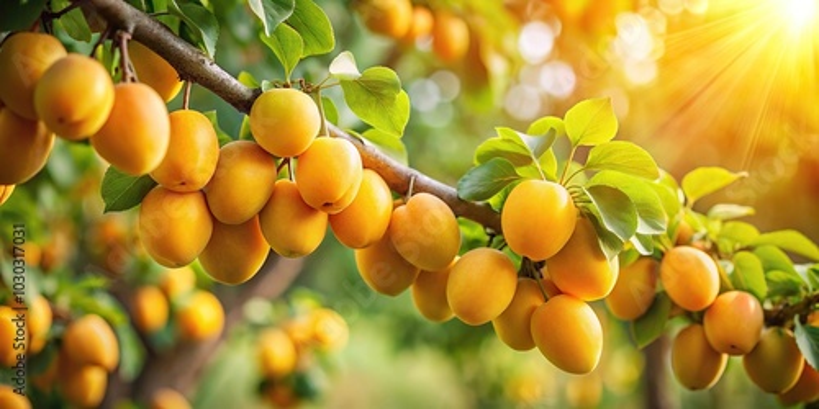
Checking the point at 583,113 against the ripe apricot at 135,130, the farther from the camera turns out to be the point at 583,113.
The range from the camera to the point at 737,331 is 67.7 centimeters.
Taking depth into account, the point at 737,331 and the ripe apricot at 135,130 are 38.5 centimeters apart.
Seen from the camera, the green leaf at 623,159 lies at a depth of 64.1 centimeters.
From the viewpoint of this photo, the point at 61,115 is 49.2 centimeters away.
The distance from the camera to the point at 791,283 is 71.9 centimeters.
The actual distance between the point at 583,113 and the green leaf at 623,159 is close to 3.7 centimeters.
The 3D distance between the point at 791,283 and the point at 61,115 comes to 47.3 centimeters.
